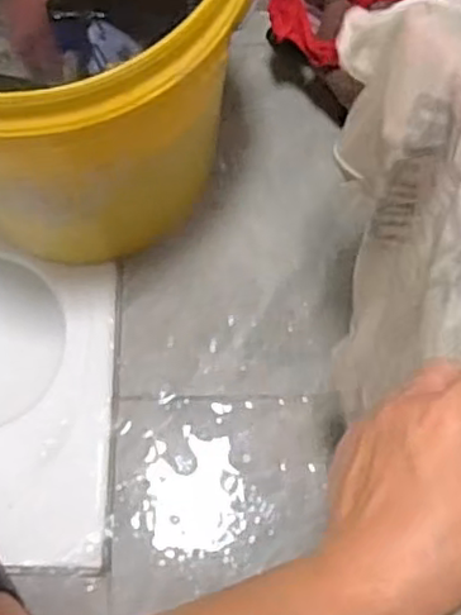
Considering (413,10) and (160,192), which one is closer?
(413,10)

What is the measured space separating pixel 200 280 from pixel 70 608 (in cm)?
32.1

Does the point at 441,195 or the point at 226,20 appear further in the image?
the point at 226,20

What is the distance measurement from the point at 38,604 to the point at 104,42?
1.601 ft

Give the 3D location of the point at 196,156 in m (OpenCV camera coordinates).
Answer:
(-0.032, -0.143, 0.751)

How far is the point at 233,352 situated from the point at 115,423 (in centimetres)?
13.2

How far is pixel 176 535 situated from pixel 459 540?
0.460m

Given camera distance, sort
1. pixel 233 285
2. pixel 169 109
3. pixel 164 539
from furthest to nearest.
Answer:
pixel 233 285, pixel 164 539, pixel 169 109

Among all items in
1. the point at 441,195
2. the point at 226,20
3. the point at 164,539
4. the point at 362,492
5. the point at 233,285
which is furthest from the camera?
the point at 233,285

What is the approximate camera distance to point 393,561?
0.299 meters

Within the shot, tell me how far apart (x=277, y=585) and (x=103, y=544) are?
0.467m

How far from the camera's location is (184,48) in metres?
0.499

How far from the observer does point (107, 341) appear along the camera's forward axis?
2.586 feet

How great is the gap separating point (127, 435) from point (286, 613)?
1.591 feet

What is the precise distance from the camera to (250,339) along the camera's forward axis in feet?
2.609

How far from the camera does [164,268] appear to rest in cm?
81.3

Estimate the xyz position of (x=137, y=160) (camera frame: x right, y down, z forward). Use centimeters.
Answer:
(-8.0, -12.7, 67.8)

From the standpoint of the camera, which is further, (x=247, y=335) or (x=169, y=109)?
(x=247, y=335)

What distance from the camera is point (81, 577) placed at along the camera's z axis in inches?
28.46

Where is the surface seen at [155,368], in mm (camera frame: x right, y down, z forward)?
(-73, 59, 784)

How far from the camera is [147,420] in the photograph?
0.770 m

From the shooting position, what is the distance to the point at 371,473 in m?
0.332

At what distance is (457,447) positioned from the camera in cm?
32.0
